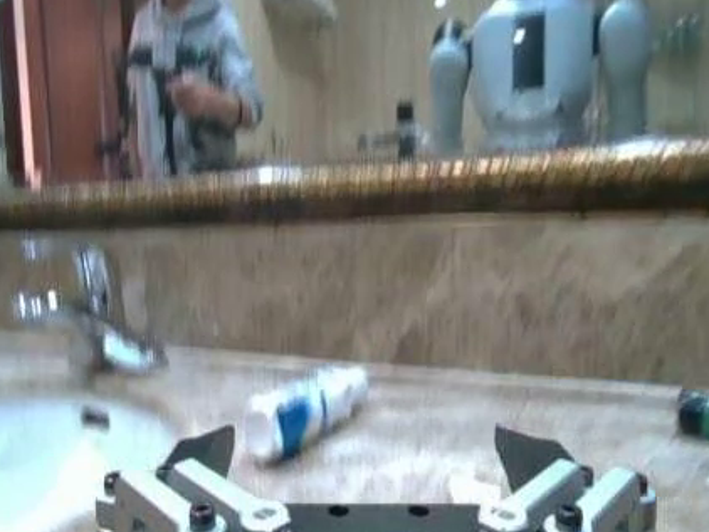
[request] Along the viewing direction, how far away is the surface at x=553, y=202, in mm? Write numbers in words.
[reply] Five hundred fifty-nine millimetres.
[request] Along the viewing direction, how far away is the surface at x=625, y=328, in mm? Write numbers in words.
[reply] Five hundred forty-five millimetres.
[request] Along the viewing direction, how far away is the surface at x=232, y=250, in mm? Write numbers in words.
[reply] Six hundred ninety-five millimetres.
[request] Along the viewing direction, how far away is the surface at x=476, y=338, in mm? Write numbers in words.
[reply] Five hundred ninety-five millimetres.
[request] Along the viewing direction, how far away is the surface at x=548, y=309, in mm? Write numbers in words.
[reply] Five hundred sixty-eight millimetres.
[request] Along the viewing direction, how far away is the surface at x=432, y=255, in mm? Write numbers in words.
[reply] Six hundred six millimetres.
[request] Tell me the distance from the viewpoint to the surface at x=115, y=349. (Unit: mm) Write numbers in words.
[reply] Six hundred sixty-two millimetres.
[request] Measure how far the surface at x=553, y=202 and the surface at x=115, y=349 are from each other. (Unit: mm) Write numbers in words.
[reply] Five hundred twenty-one millimetres.
